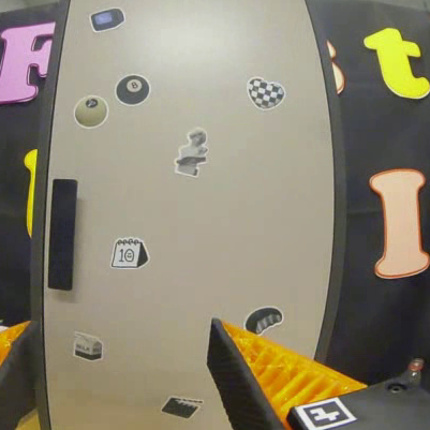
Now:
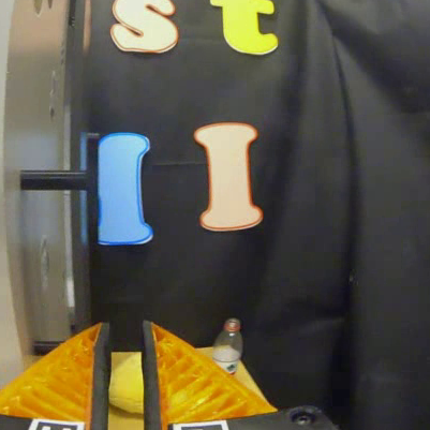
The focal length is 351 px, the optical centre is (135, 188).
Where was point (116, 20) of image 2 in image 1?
hidden
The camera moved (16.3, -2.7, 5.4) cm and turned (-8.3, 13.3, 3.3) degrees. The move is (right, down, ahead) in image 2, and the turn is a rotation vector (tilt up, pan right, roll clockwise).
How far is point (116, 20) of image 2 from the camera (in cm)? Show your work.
Match in image 1: hidden, so can't triangulate
Depth ~ 91.7 cm
